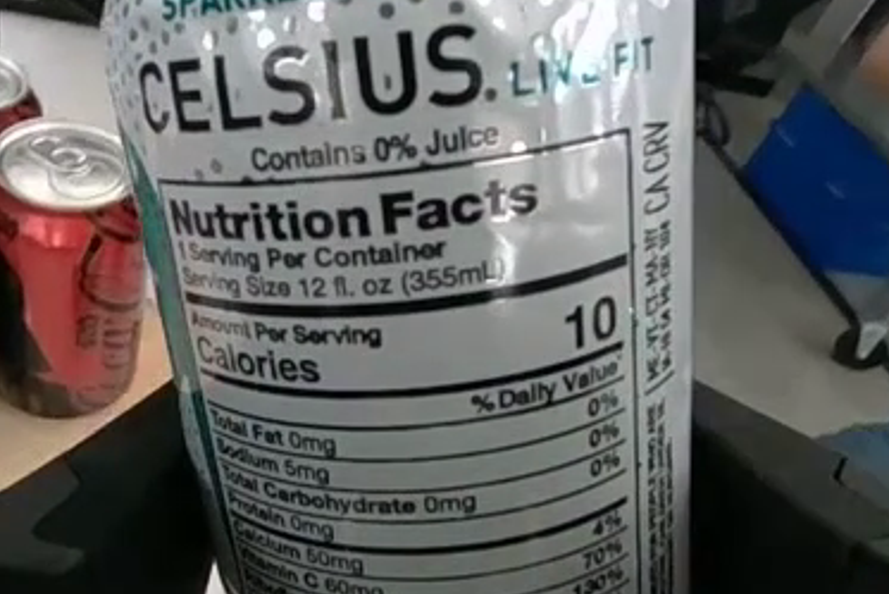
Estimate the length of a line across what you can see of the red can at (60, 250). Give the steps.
Real size ≈ 12.5 cm
Edge pixels: (49, 121), (76, 413)
Size in pixels = √((76 - 49)² + (413 - 121)²) = 293 px
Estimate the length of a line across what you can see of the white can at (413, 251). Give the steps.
Real size ≈ 4.8 cm
Edge pixels: (151, 251), (687, 251)
Size in pixels = 687 - 151 = 536 px
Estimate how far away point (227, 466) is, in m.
0.074
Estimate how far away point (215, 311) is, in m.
0.068
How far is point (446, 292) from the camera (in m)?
0.061
